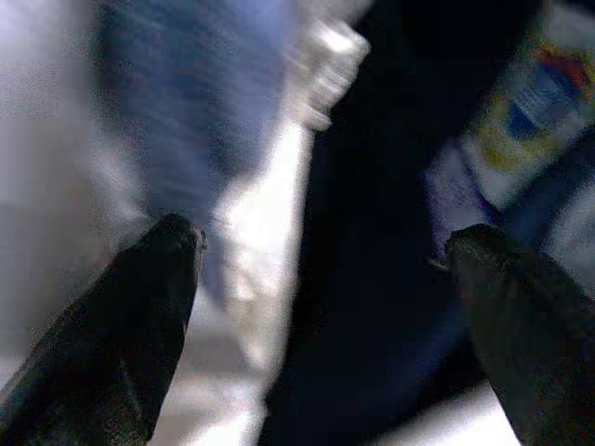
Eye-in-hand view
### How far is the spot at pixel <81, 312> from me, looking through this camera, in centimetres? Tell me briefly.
Close to 6.1 centimetres.

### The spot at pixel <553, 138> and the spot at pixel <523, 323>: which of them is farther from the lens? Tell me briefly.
The spot at pixel <553, 138>, I'd say.

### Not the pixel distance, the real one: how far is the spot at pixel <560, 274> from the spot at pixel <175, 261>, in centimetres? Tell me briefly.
Just about 7.3 centimetres.

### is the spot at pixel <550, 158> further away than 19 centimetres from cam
no

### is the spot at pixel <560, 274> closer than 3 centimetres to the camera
no

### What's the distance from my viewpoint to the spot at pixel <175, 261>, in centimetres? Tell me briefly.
Estimated at 7.6 centimetres.

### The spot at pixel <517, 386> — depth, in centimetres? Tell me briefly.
Estimated at 7.3 centimetres.

